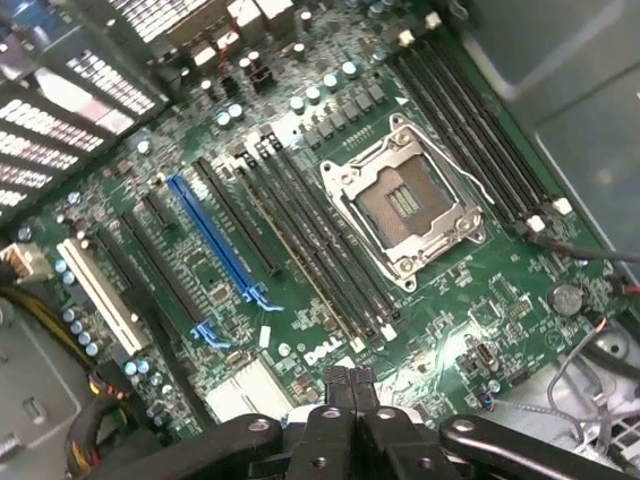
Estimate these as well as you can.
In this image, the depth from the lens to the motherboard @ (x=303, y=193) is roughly 30 centimetres.
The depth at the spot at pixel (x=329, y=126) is 30 centimetres.
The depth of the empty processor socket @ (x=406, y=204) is 30 centimetres.
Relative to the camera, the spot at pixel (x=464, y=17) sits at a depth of 28 centimetres.
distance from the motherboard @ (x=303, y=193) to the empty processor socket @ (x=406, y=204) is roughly 7 centimetres
